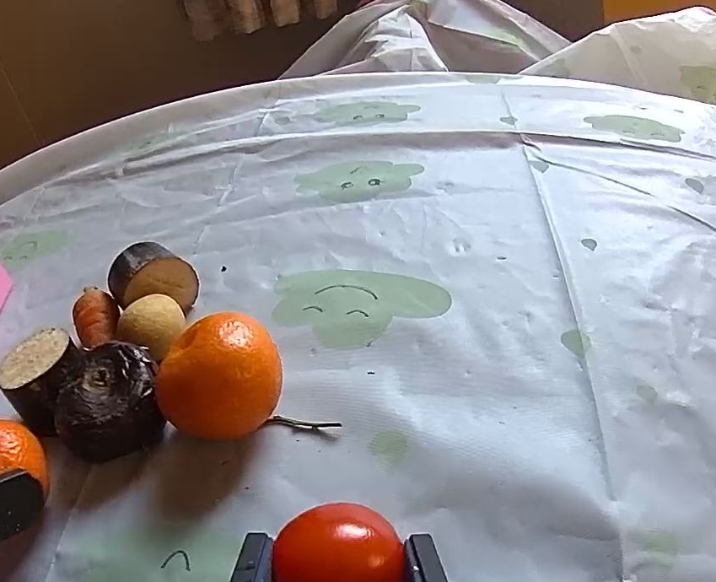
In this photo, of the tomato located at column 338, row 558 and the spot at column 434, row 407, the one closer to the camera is the tomato located at column 338, row 558.
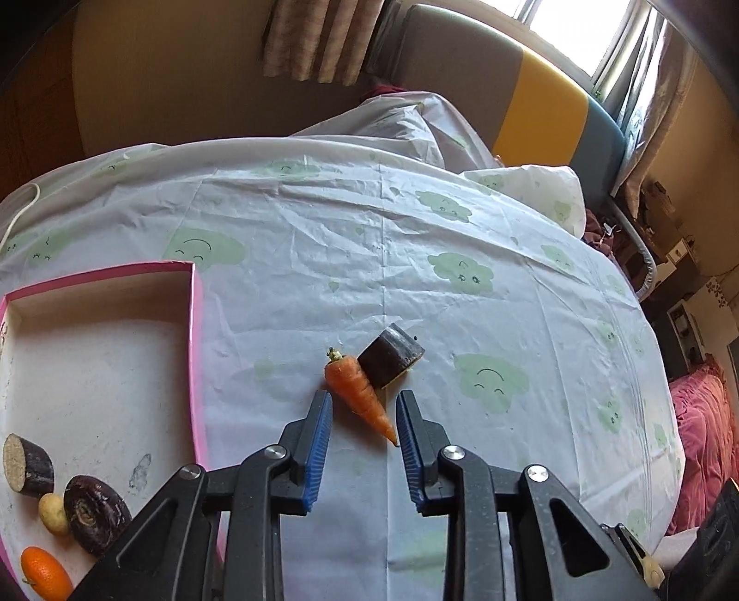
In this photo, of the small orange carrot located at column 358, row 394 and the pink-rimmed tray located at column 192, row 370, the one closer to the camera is the pink-rimmed tray.
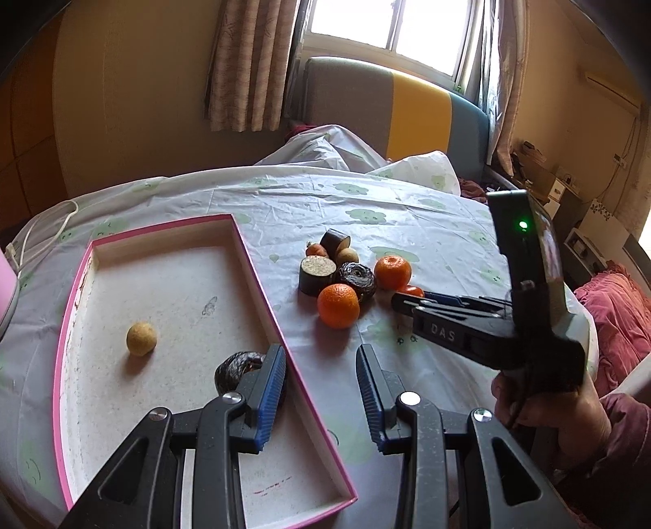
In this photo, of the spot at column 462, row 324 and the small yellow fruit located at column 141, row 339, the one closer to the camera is the spot at column 462, row 324.
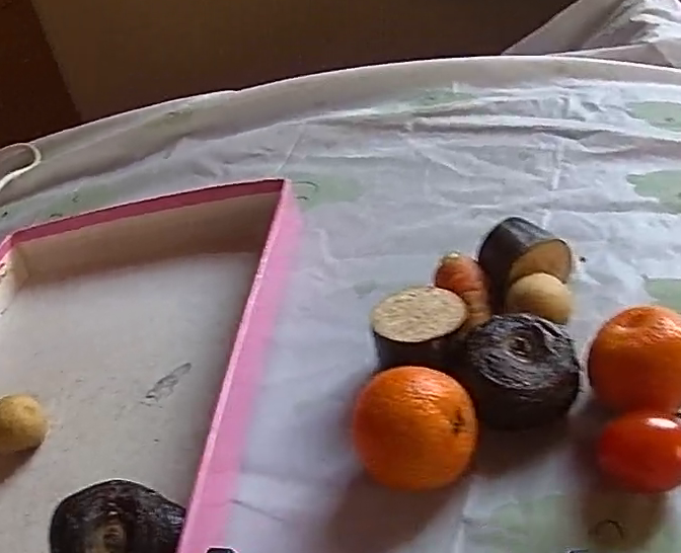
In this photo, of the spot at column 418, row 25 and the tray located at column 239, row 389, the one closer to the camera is the tray located at column 239, row 389.
